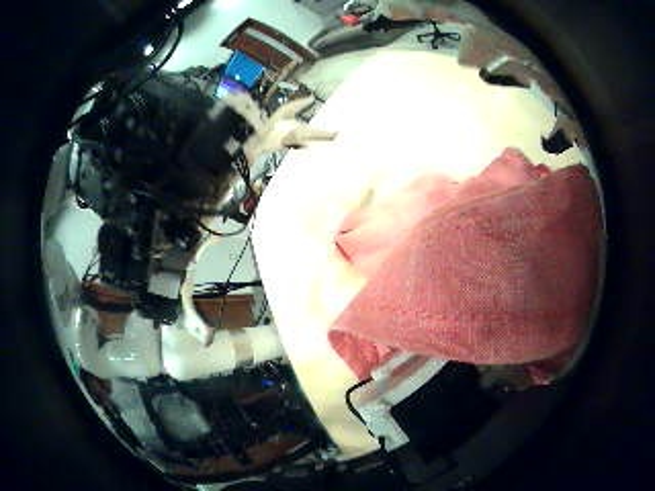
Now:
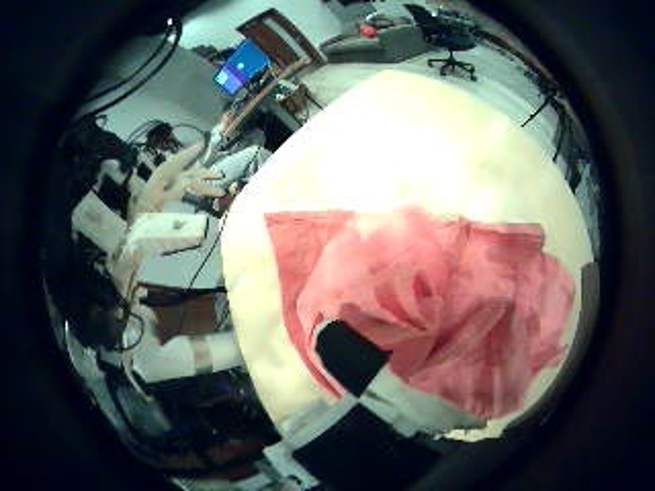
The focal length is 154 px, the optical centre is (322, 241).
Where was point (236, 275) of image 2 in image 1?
[272, 268]
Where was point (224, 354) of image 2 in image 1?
[264, 345]
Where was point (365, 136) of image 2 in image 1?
[375, 112]
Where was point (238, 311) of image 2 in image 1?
[276, 301]
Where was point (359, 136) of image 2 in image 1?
[369, 113]
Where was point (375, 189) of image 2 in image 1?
[395, 157]
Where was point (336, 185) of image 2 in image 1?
[357, 161]
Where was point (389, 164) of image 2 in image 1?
[404, 132]
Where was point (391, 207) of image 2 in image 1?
[414, 170]
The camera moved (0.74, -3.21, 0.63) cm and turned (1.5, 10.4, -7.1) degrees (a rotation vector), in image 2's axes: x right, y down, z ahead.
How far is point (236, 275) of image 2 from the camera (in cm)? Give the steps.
In image 1: (272, 268)
Lens distortion: too large to triangulate
Depth ~ 36.1 cm
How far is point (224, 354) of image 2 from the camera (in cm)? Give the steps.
In image 1: (264, 345)
Lens distortion: too large to triangulate
Depth ~ 26.7 cm
